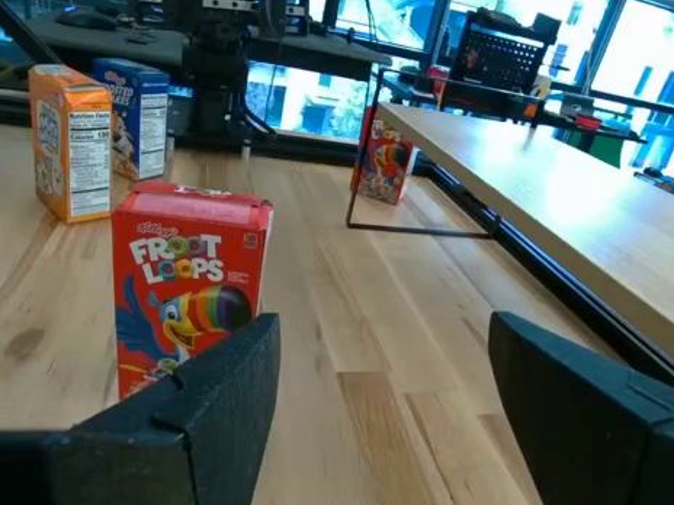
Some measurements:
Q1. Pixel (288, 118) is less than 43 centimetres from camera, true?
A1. No.

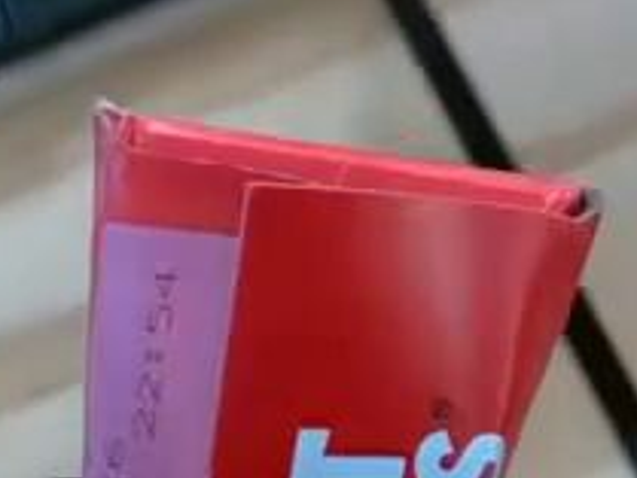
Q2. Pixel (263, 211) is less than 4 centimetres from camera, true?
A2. No.

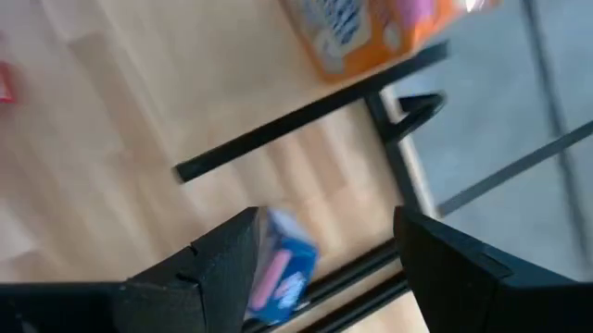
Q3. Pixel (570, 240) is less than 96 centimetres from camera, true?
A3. No.

